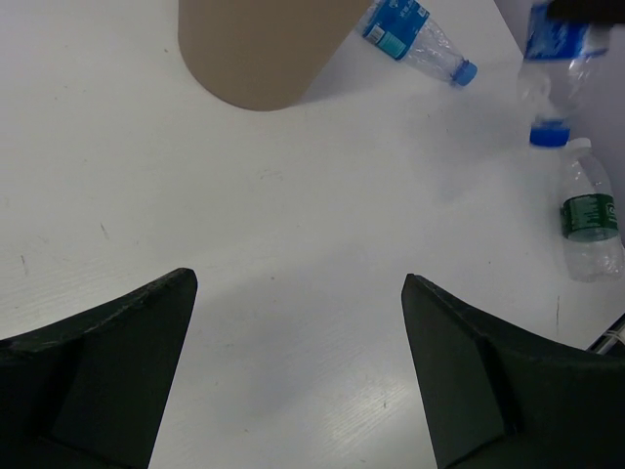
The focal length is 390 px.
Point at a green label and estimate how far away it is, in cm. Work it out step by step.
Location: (589, 215)
Edges: (586, 196), (591, 240)
Span in the image = √((591 - 586)² + (240 - 196)²) = 44 px
Real span ≈ 6.9 cm
Depth = focal length × real span / span in the image = 390 × 6.9 / 44 = 61.2 cm
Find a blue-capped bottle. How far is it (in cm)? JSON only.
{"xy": [400, 26], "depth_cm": 51.9}
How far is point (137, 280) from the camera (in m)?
0.341
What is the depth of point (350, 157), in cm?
46.9
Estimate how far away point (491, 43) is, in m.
0.650
